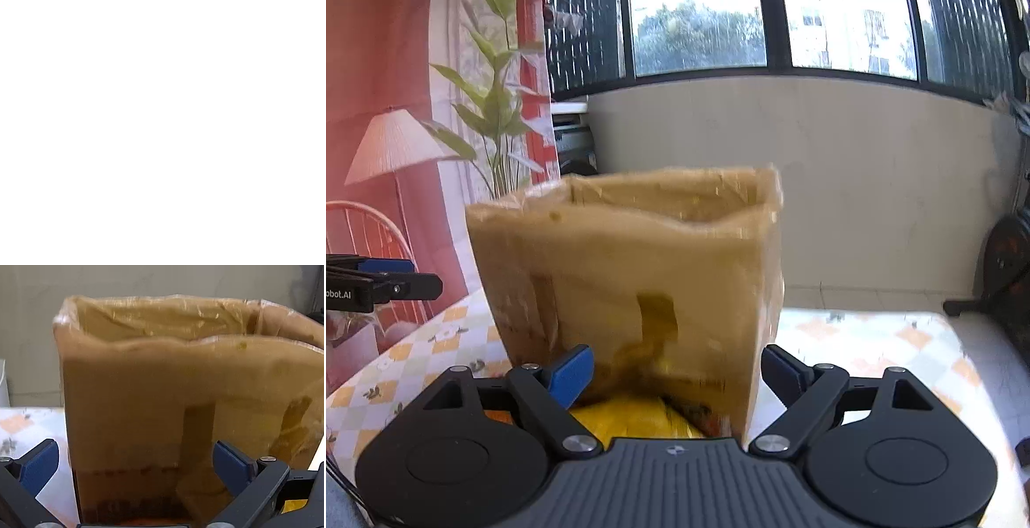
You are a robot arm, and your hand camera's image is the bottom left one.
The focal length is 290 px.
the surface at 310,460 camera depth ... 33.8 cm
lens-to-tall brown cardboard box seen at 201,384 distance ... 23.9 cm
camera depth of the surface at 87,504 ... 28.6 cm
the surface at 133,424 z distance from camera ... 24.6 cm
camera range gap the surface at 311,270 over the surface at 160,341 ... 143.6 cm
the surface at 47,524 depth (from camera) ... 6.2 cm
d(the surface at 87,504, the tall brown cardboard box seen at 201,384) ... 17.2 cm
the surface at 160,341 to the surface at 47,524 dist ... 17.7 cm
